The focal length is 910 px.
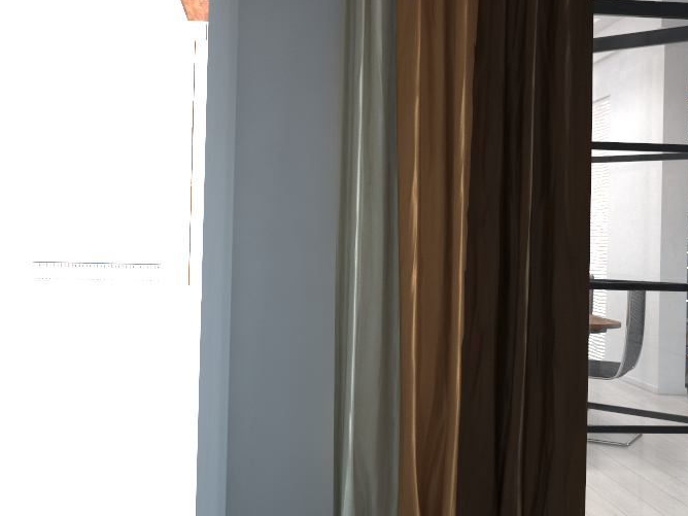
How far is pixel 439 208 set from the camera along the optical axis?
9.78ft

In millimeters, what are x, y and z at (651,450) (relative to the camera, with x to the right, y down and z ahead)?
(1129, 706, 3384)

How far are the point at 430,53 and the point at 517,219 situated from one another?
621mm

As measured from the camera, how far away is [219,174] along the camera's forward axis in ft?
6.66

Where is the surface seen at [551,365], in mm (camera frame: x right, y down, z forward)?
(665, 343, 2943)

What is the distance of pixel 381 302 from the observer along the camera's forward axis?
2982mm

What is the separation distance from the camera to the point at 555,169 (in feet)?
9.67

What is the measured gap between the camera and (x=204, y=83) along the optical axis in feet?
17.5

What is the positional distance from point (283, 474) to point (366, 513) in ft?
0.98

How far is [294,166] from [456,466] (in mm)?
1115

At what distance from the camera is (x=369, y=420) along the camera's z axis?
2.98m

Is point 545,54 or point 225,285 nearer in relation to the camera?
point 225,285

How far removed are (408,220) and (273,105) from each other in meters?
0.59

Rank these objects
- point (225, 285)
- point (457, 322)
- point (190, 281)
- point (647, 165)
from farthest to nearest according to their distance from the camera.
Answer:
1. point (190, 281)
2. point (647, 165)
3. point (457, 322)
4. point (225, 285)

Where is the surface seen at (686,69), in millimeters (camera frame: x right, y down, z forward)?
(1265, -697, 3361)

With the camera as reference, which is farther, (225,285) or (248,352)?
(248,352)

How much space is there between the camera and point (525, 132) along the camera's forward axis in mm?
2935

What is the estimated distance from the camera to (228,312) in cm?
276

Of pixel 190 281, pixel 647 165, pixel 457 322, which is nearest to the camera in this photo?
pixel 457 322

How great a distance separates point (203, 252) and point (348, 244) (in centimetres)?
149

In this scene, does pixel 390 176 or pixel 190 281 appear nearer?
pixel 390 176

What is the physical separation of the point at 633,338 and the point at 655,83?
0.94 metres

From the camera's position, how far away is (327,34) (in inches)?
119
